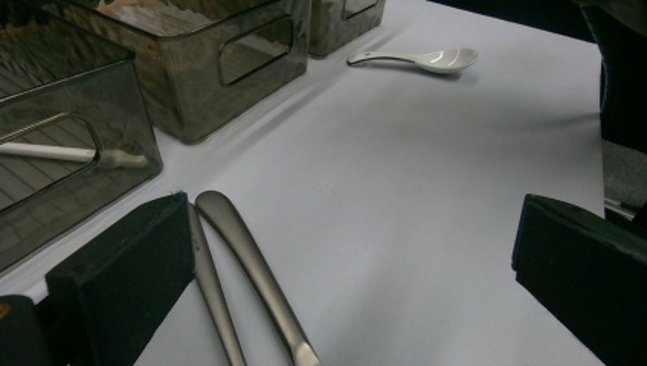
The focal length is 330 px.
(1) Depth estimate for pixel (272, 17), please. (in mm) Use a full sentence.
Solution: From where the picture was taken, pixel (272, 17) is about 240 mm away.
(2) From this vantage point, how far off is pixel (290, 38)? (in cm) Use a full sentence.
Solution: From where the picture was taken, pixel (290, 38) is about 27.5 cm away.
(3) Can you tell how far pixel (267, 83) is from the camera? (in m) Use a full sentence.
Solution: The estimated depth of pixel (267, 83) from the camera is 0.274 m.
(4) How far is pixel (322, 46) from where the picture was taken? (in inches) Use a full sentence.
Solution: The range from the camera to pixel (322, 46) is 13.2 in.
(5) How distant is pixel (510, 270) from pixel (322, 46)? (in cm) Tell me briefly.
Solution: Straight-line distance, pixel (322, 46) to pixel (510, 270): 26.3 cm.
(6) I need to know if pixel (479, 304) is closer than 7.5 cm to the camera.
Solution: No
